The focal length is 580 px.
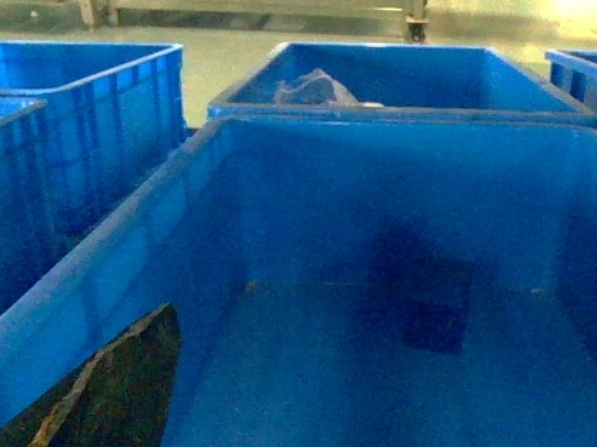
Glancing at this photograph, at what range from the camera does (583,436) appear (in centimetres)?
35.5

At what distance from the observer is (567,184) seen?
1.514ft

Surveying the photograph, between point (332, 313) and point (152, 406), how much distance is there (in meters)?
0.401

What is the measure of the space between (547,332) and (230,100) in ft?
1.143

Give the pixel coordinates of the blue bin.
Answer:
(397,127)

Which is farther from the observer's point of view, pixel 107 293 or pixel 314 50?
pixel 314 50

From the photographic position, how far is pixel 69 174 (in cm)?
62.9

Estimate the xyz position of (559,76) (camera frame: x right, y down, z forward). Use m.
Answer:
(0.397, -0.226, 0.837)

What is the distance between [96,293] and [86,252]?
0.019m

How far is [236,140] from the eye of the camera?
49.5 centimetres

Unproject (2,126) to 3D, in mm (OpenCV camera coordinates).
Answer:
(-233, -78, 484)

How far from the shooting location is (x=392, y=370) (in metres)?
0.427

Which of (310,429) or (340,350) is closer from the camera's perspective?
(310,429)

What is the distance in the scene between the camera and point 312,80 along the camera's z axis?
2.439 feet

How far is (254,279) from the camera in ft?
1.774

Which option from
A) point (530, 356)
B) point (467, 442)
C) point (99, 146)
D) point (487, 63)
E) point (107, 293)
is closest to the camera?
point (107, 293)

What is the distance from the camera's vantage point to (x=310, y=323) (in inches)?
18.99

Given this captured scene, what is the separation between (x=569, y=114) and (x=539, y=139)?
42 millimetres
